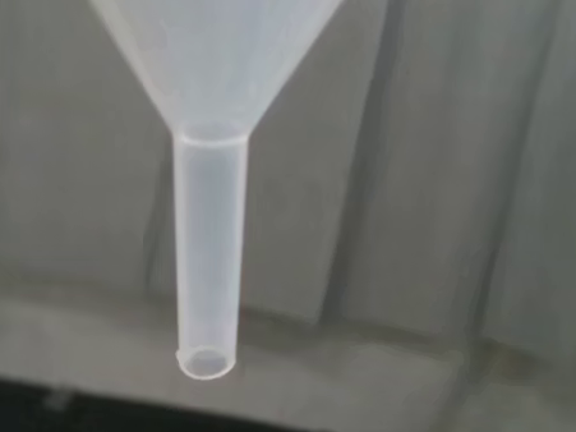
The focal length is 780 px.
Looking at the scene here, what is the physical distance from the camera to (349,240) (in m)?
1.010

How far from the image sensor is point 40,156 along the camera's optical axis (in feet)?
3.305

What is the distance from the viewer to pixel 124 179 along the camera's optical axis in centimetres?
100.7

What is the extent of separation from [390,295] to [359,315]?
49 mm

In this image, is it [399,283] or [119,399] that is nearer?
[119,399]

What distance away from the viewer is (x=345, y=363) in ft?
3.538

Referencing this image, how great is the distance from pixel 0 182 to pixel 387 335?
0.553 metres

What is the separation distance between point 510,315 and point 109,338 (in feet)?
1.777

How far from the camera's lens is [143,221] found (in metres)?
1.019

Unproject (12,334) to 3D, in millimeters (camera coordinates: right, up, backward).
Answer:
(-383, -165, -1079)

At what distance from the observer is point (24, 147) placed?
100.5 centimetres

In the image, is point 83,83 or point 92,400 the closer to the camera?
point 92,400

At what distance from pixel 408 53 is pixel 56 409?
1.879 ft

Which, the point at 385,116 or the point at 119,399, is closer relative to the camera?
the point at 119,399

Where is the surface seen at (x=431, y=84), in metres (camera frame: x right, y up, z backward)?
(0.174, 0.160, -0.959)

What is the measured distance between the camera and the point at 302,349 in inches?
42.27

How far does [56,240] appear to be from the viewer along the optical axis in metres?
1.033

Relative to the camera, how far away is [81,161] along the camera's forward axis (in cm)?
100.5

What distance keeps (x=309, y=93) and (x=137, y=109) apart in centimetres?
21.9

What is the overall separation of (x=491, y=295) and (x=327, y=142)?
0.296 m

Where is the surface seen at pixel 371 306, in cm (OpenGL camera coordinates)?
(11.0, -12.0, -103.6)
